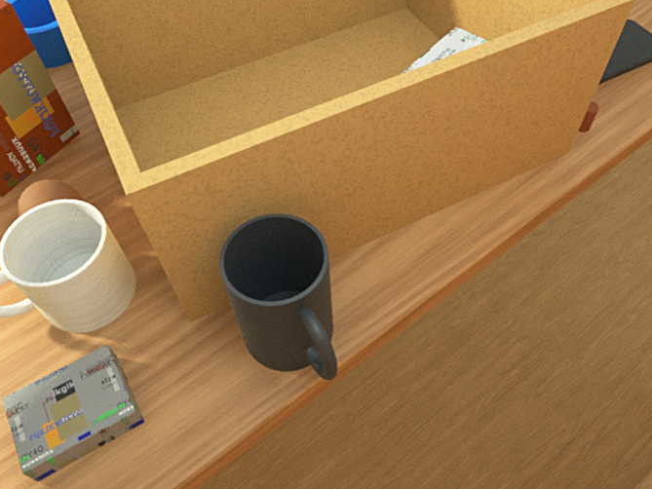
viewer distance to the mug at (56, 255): 20.2 inches
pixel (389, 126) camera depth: 16.6 inches
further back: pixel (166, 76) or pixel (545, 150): pixel (166, 76)
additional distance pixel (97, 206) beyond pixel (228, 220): 6.0 inches
